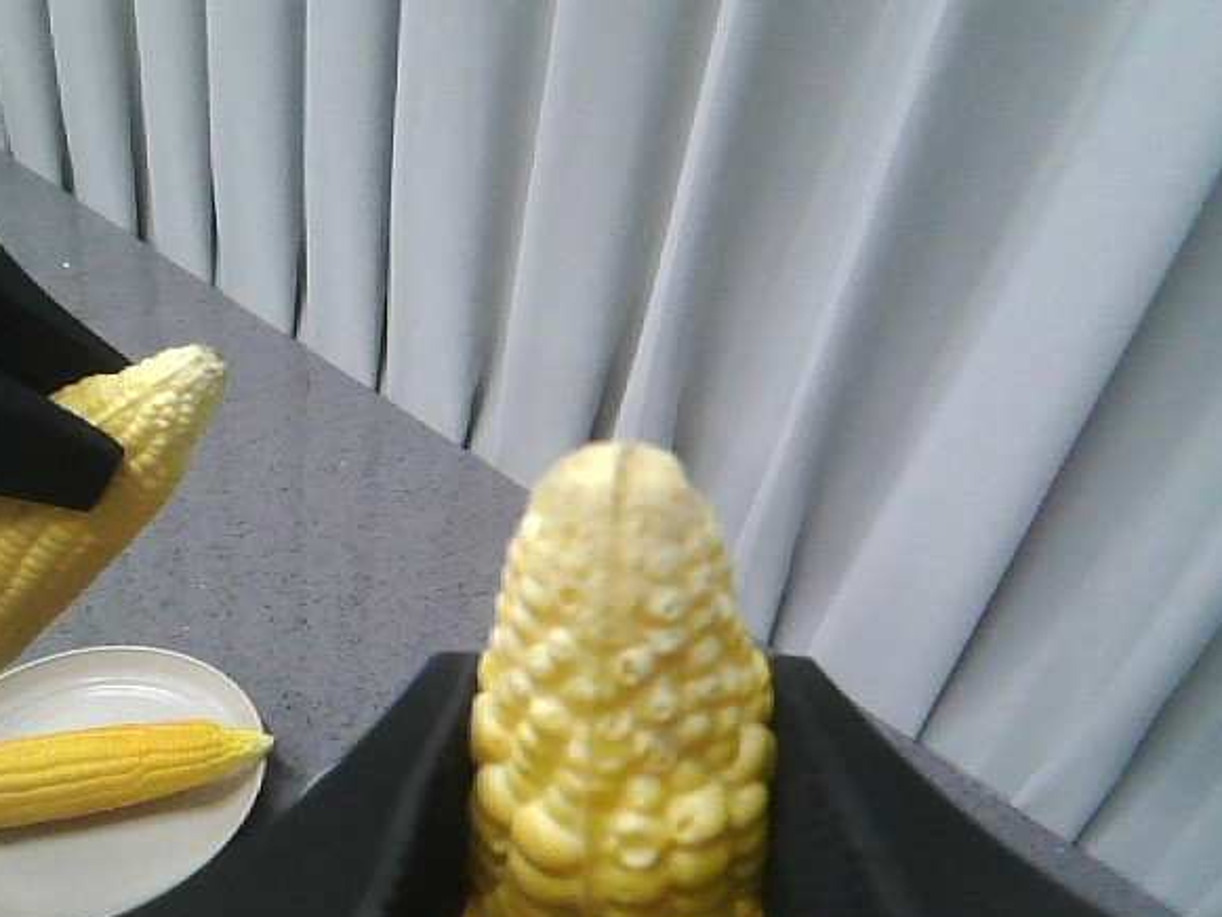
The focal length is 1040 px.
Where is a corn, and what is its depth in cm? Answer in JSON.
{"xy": [623, 747], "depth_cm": 9.8}
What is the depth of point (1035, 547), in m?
0.672
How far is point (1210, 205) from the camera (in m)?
0.544
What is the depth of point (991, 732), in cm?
74.8
